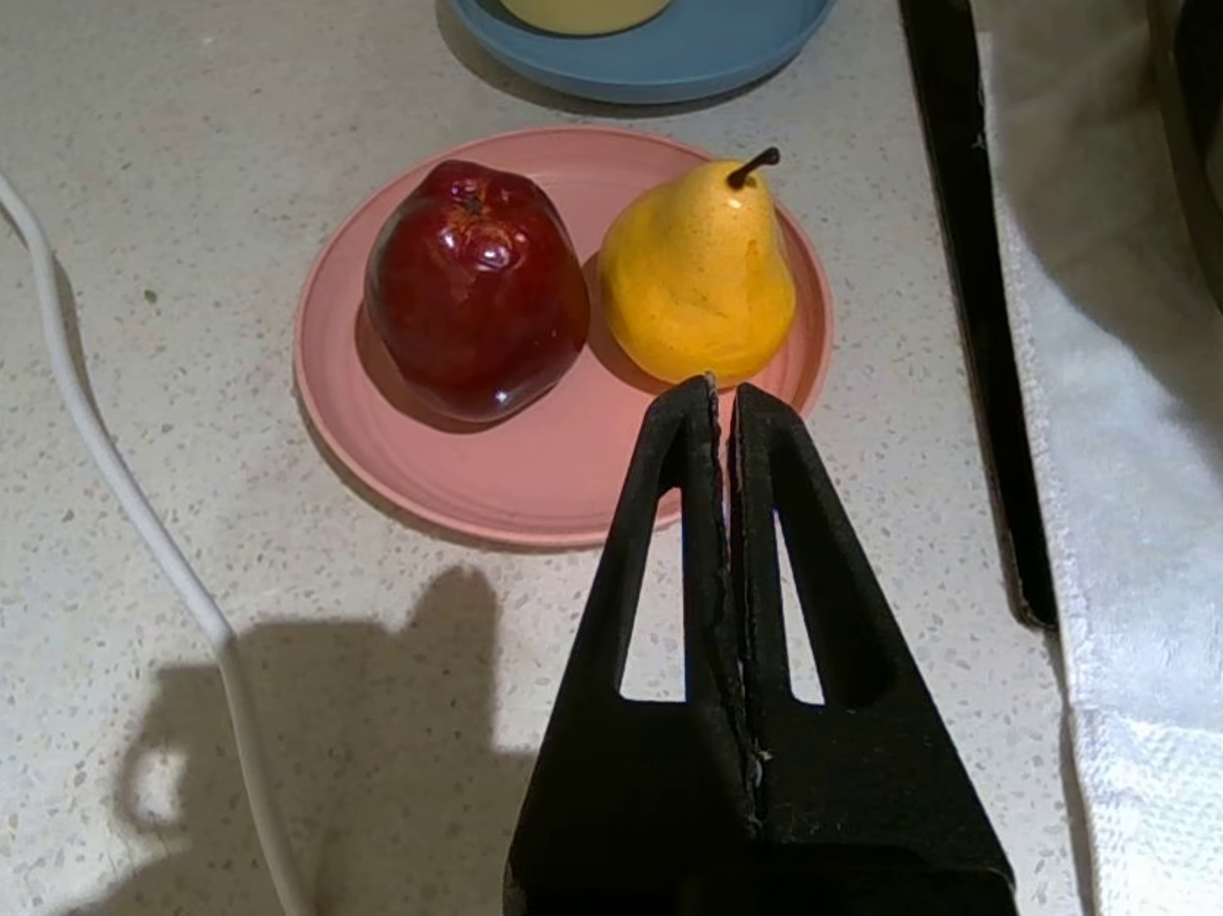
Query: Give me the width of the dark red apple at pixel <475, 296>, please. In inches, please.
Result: 2.6
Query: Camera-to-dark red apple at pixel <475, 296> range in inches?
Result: 11.0
